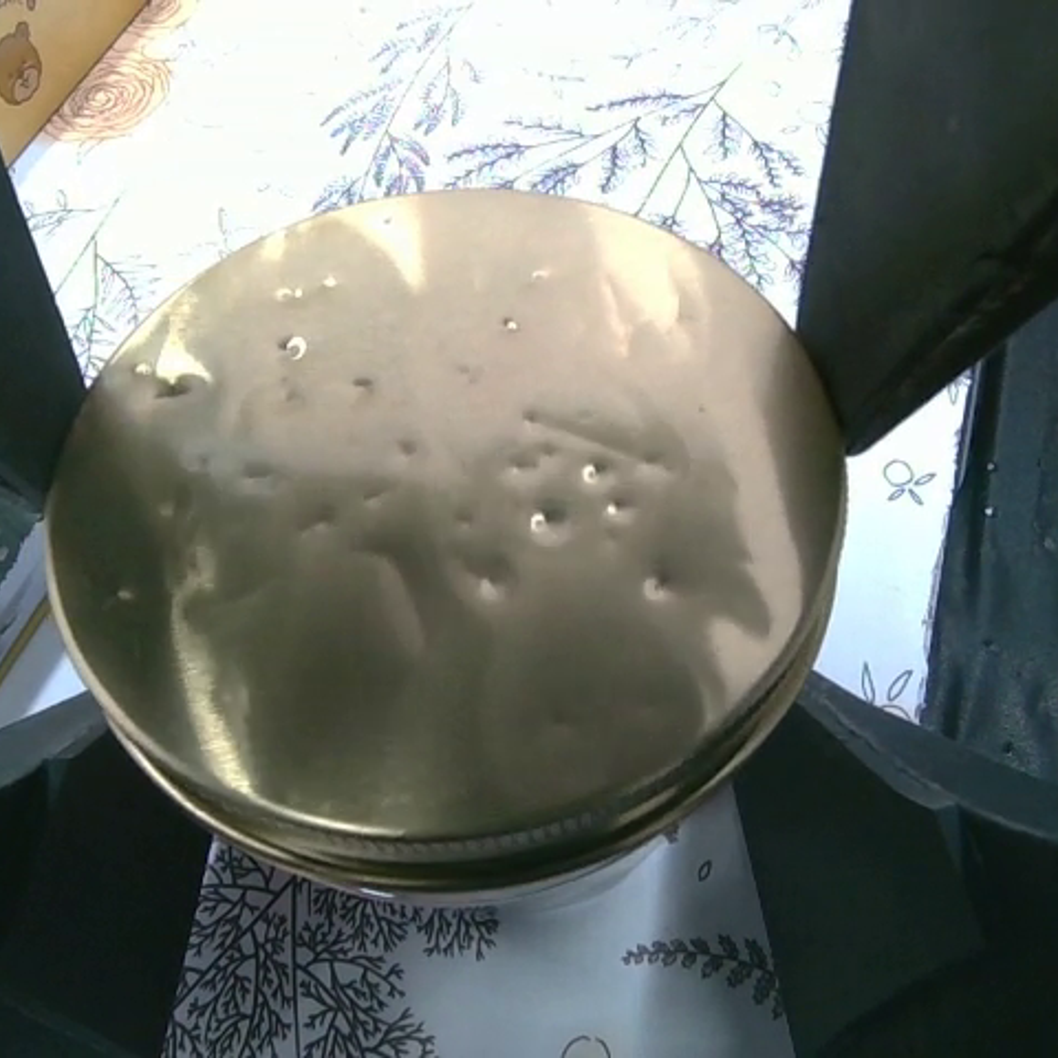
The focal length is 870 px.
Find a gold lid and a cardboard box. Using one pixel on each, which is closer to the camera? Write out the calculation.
Gold lid: at (448, 505), depth ≈ 8.5 cm
Cardboard box: at (31, 49), depth ≈ 22.5 cm
Comparison: 8.5 < 22.5
Closer: gold lid
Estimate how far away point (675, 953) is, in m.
0.13
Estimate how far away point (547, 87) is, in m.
0.23
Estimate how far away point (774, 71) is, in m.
0.23
